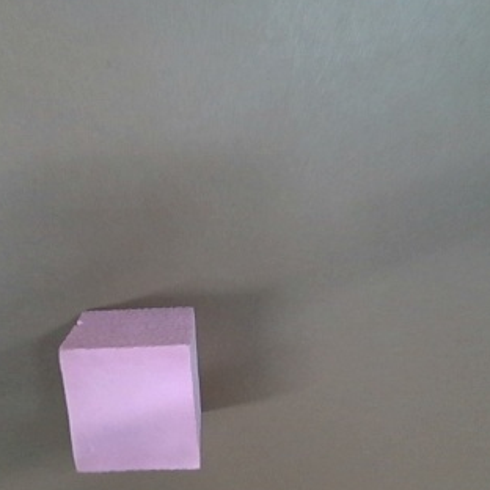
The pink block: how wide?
2.4 inches.
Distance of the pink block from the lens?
10.6 inches.
